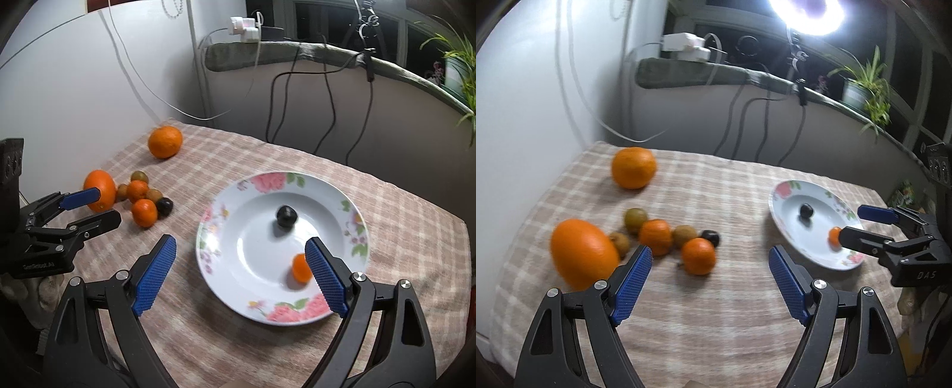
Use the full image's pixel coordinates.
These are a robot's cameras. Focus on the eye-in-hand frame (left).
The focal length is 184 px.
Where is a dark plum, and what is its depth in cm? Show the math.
Pixel: (285, 216)
Opposite edges: (279, 225), (291, 207)
Size in the image = √((291 - 279)² + (225 - 207)²) = 22 px
Actual size ≈ 2.4 cm
Depth = focal length · actual size / size in the image = 184 · 2.4 / 22 = 20.1 cm
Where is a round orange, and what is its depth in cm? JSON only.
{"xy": [164, 140], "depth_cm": 31.4}
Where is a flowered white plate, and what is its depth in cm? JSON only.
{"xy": [350, 205], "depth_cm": 18.4}
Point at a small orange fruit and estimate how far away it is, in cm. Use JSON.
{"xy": [301, 267], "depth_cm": 15.2}
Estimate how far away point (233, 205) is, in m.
0.214
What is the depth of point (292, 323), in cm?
10.9
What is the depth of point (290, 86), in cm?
37.1
